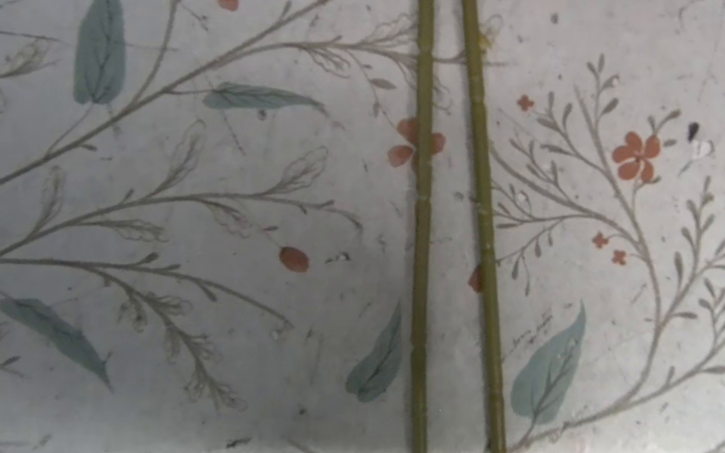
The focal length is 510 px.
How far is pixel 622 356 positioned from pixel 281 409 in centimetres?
9.2

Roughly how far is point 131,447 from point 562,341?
118 mm

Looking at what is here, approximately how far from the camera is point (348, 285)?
0.14m

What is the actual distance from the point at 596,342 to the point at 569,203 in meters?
0.04

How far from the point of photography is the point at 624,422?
123 mm

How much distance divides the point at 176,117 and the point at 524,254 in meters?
0.10

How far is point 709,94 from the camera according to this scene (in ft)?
0.38

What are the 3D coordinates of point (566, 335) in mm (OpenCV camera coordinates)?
(54, 27, 126)

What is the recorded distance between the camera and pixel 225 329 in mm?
145

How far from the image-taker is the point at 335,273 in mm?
138

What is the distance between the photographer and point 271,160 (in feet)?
0.46

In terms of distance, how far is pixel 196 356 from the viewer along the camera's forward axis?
0.483ft

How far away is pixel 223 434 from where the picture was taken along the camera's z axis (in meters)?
0.15

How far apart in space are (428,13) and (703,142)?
0.08m

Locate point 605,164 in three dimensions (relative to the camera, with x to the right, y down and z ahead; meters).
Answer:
(0.063, -0.015, 0.122)

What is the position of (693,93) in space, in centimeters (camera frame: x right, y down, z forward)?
(8.6, -3.3, 11.7)

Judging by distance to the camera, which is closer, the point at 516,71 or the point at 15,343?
the point at 516,71

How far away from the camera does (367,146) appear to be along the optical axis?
13.5 centimetres

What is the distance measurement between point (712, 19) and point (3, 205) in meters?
0.19

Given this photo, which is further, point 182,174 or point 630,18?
point 182,174

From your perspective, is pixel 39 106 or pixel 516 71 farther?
pixel 39 106
